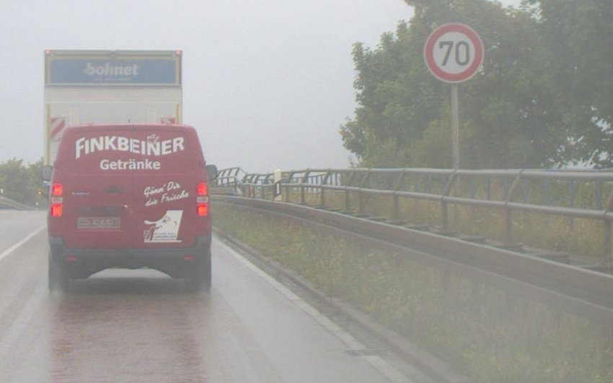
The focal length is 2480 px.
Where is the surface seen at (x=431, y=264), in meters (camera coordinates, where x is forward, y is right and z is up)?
(24.74, 1.24, -0.72)

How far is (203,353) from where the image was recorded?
88.4 feet

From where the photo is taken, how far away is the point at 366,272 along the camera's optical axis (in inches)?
1010

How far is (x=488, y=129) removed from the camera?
61553 mm

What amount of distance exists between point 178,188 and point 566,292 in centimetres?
1126

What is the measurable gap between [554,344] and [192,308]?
11200 mm

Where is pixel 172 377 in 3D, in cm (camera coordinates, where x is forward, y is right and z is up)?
(2691, -146, -201)

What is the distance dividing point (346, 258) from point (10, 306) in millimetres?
5120

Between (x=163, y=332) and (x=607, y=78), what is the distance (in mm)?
16697

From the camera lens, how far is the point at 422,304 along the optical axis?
20783 millimetres

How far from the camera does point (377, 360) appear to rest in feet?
60.6

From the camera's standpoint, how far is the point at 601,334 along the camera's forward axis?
16182 millimetres

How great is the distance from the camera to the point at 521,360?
50.4 feet

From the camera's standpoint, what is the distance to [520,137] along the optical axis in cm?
6074

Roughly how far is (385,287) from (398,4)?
2.88 m

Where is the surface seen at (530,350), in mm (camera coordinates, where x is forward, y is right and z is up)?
(16060, 1441, -1019)

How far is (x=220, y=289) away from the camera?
88.3 feet
